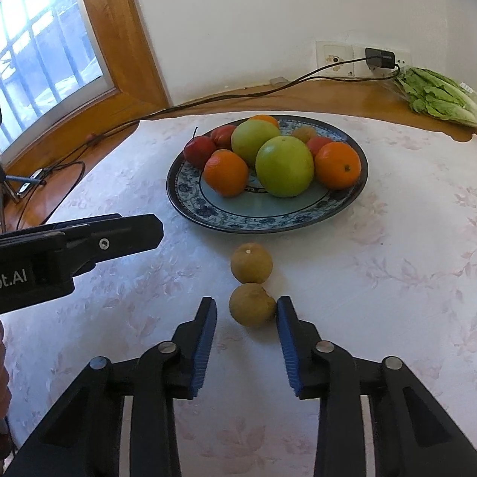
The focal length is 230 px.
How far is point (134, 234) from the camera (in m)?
0.106
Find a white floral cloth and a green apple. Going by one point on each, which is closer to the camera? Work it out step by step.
White floral cloth: pixel (430, 272), depth ≈ 12.1 cm
Green apple: pixel (285, 161), depth ≈ 14.9 cm
Depths: 12.1 < 14.9
Closer to the camera: white floral cloth
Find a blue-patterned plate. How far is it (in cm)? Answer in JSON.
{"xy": [254, 212], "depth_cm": 17.2}
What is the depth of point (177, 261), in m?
0.162
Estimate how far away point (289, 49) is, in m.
0.353
